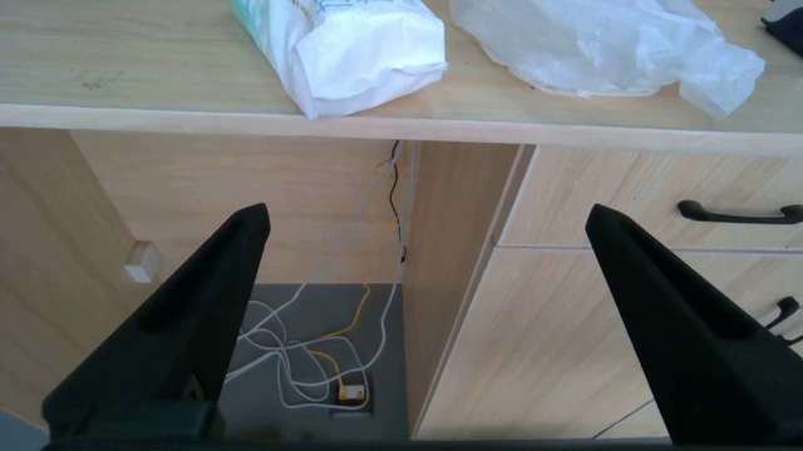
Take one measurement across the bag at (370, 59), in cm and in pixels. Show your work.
Physical size ≈ 12.9 cm
Opposite edges: (269, 59), (444, 59)
Apparent size = 444 - 269 = 175 px
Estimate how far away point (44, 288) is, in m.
0.815
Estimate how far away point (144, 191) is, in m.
0.978
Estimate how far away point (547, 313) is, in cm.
53.1
